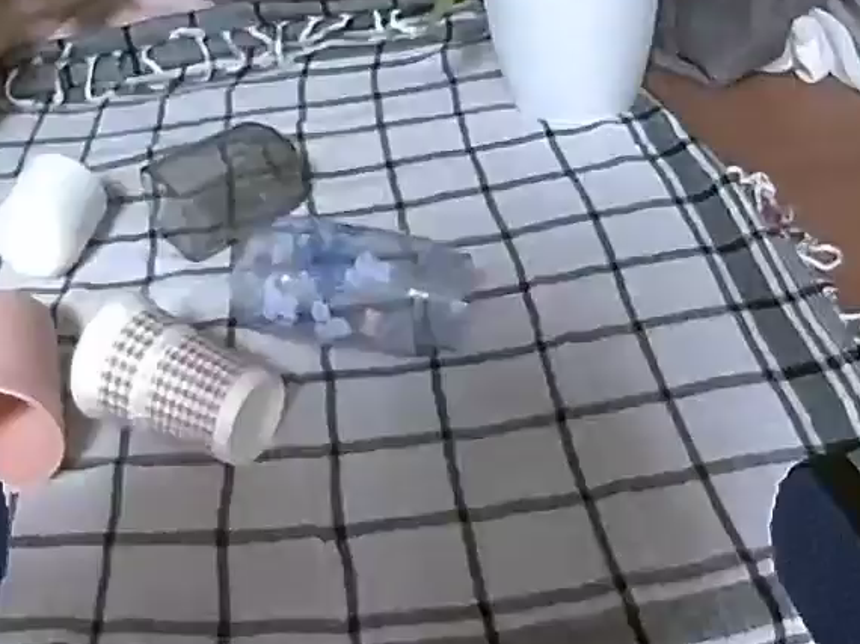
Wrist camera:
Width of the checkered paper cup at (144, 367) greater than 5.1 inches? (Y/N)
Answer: N
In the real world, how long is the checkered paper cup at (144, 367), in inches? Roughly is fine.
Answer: 4
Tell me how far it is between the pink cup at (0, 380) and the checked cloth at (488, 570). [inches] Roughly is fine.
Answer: 10
